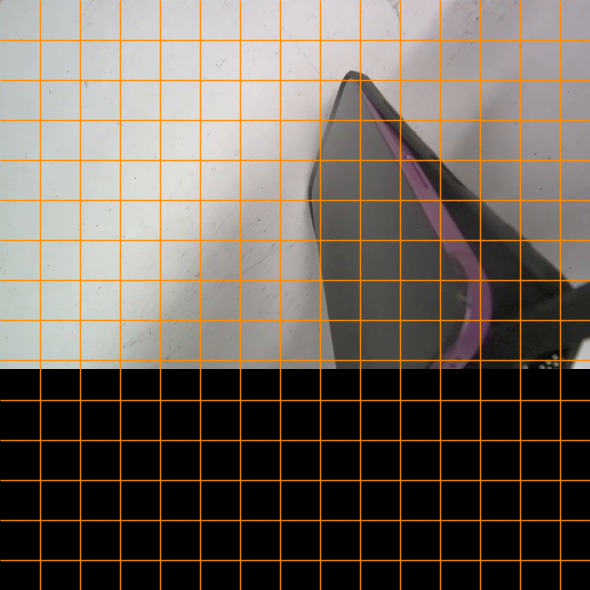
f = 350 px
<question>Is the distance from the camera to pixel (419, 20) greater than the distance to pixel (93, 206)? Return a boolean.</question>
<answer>false</answer>
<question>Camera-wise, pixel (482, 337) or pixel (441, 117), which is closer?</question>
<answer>Checking pixel (482, 337) against pixel (441, 117), the one with less depth is pixel (482, 337).</answer>
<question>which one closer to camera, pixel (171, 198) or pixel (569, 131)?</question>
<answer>Of pixel (171, 198) and pixel (569, 131), nearest the camera position is pixel (569, 131).</answer>
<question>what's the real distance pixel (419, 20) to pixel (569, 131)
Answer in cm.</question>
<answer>The direct distance between pixel (419, 20) and pixel (569, 131) works out to 10.8 cm.</answer>
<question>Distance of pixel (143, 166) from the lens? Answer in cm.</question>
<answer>The z-distance from the camera to pixel (143, 166) is 28.7 cm.</answer>
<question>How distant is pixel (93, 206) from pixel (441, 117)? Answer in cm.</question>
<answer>Pixel (441, 117) and pixel (93, 206) sit about 26.3 cm from each other.</answer>
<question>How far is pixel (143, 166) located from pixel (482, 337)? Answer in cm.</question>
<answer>From pixel (143, 166) to pixel (482, 337) it is 26.7 cm.</answer>
